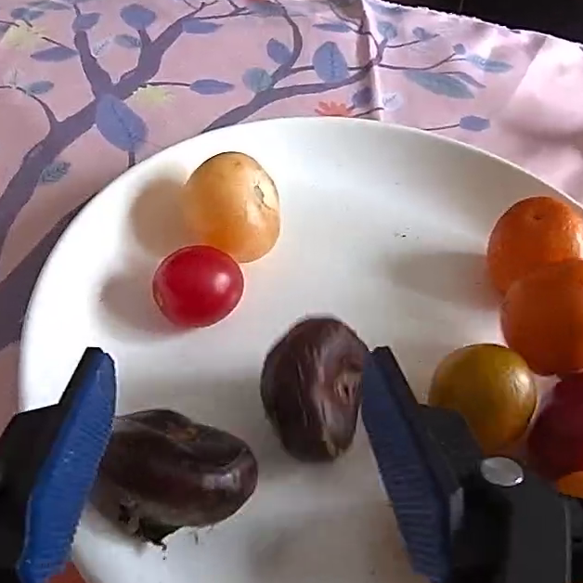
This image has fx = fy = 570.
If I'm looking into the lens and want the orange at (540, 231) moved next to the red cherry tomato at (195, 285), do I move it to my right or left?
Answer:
Right.
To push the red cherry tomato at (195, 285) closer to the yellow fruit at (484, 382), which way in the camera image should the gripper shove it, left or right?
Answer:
Right.
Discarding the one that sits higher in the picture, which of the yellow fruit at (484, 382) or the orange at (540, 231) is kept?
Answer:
The yellow fruit.
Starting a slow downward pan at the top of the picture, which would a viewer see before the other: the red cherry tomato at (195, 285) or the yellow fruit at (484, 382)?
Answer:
The red cherry tomato.
